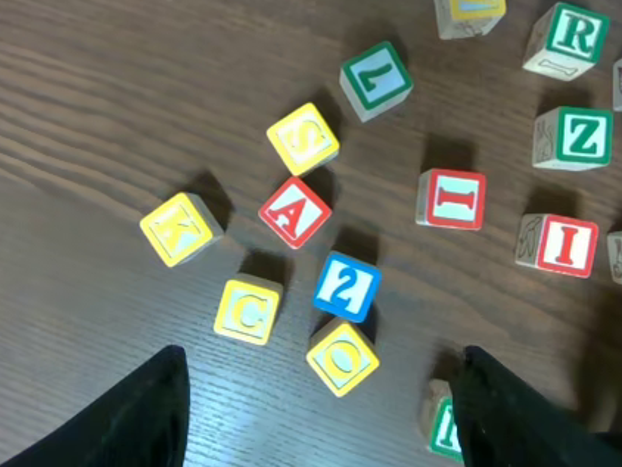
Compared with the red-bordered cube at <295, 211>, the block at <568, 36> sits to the right in the photo.
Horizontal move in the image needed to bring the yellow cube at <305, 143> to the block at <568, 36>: right.
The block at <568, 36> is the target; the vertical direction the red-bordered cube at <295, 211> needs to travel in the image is up.
